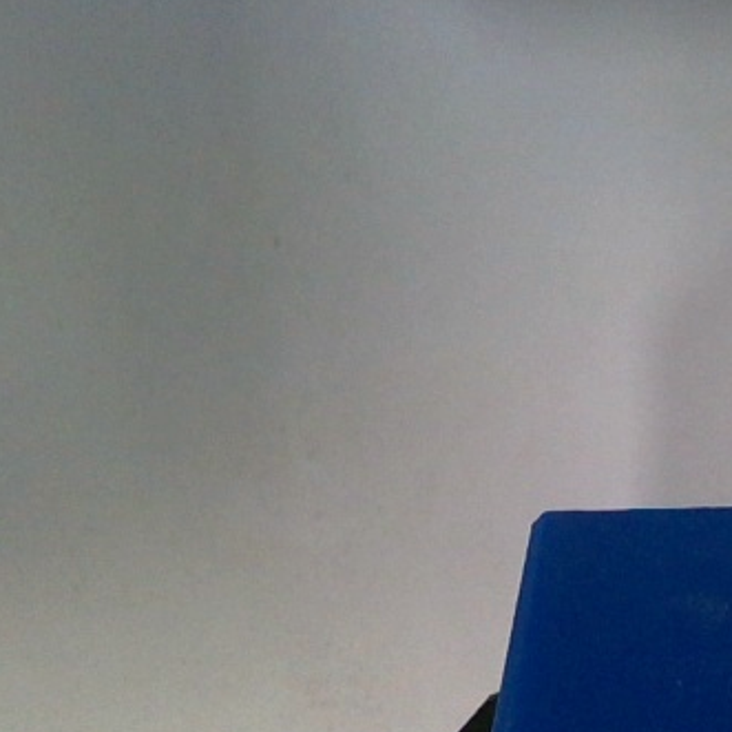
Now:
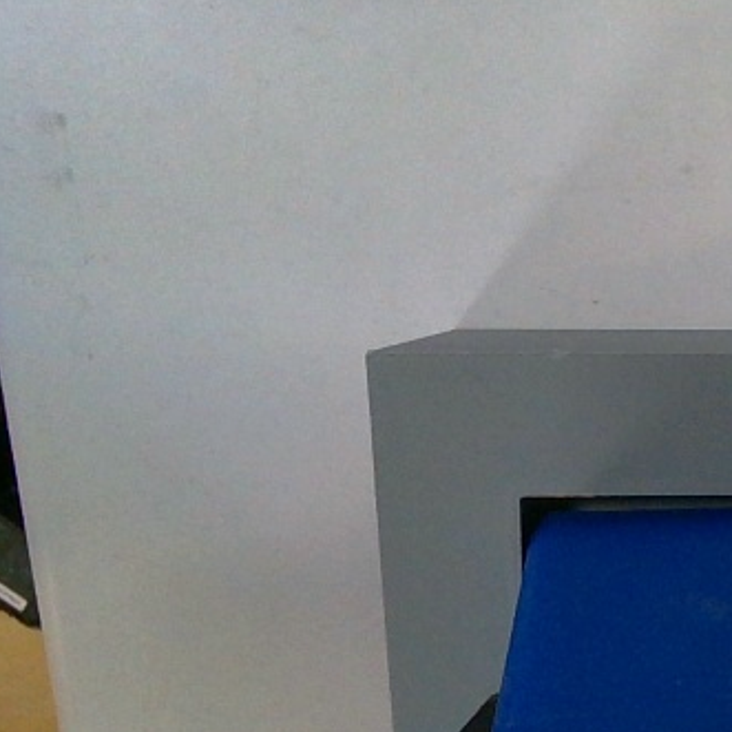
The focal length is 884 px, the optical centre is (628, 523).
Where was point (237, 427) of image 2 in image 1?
out of view
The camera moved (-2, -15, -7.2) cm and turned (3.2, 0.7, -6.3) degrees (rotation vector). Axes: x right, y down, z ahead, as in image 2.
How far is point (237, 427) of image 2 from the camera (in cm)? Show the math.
In image 1: out of view, so can't triangulate
Depth ≈ 19.2 cm
